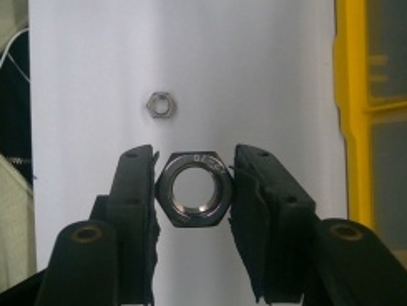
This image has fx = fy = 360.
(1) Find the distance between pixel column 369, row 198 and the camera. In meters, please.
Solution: 0.298 m
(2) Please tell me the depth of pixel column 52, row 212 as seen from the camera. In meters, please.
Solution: 0.278 m
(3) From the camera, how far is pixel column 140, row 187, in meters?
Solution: 0.081 m
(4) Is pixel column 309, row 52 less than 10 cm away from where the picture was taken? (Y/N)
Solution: N
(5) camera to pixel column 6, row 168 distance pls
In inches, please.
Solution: 11.3 in
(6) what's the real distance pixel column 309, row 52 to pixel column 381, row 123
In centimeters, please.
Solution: 8.3 cm
